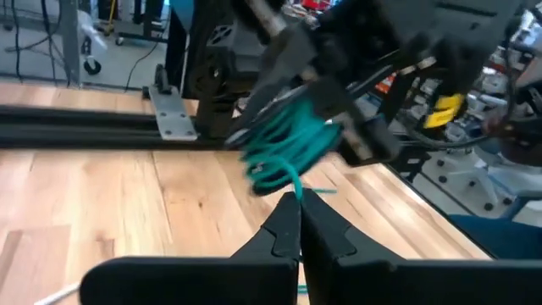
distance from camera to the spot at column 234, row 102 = 41 centimeters
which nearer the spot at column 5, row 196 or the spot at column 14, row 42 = The spot at column 5, row 196
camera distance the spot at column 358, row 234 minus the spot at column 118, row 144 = -30 centimeters
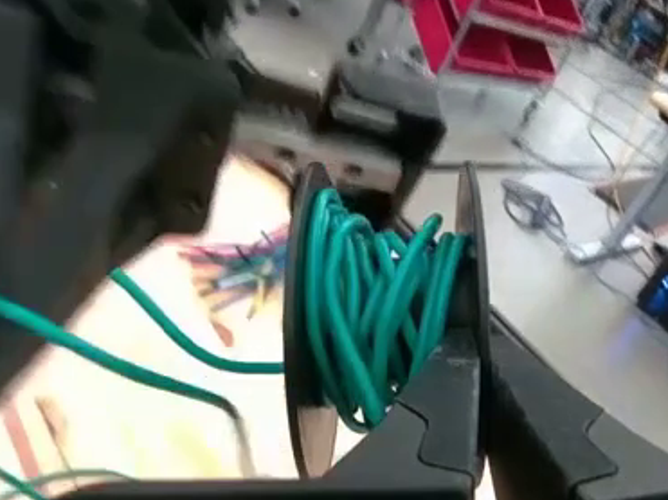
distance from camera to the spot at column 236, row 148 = 16 centimeters
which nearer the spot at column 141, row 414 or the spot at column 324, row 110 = The spot at column 324, row 110
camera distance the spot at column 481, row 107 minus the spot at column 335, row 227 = 357 centimeters
